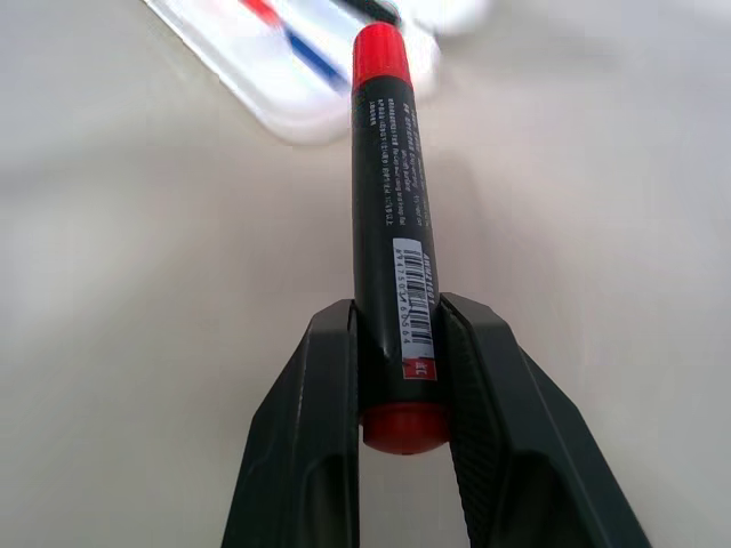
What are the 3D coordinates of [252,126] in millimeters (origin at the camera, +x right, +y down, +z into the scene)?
(-47, -66, 200)

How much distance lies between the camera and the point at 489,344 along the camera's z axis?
0.070m

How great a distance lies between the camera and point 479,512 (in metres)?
0.066

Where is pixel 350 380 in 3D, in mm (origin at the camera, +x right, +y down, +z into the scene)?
(-1, 15, 64)

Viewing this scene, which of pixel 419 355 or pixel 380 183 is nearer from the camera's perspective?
pixel 419 355

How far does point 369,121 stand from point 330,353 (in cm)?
6.5

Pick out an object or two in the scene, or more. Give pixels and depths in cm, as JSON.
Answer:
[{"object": "red marker", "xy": [390, 216], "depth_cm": 9.5}]

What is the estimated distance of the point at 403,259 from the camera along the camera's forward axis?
0.293 feet

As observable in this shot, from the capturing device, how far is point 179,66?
229 mm

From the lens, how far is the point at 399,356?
0.079m

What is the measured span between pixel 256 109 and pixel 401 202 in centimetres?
13.8

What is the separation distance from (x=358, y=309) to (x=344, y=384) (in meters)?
0.027

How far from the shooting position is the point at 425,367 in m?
0.079

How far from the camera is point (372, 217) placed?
9.6 cm

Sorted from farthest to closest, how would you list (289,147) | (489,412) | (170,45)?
(170,45) → (289,147) → (489,412)

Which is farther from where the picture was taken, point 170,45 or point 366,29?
point 170,45

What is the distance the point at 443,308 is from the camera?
0.084 meters
